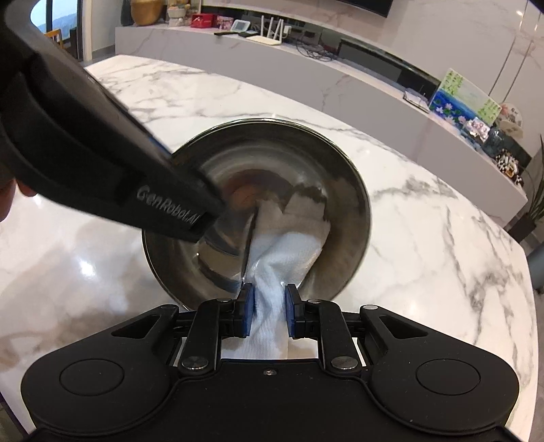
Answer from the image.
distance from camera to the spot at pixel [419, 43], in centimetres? 92.5 cm
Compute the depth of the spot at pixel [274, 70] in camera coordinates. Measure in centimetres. 124.7 cm
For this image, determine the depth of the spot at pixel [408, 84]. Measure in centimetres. 117.2 cm
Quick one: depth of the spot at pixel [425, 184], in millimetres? 352 mm
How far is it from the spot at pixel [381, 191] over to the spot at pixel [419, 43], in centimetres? 131.7 cm
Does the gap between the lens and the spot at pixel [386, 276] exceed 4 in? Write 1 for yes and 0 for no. 1
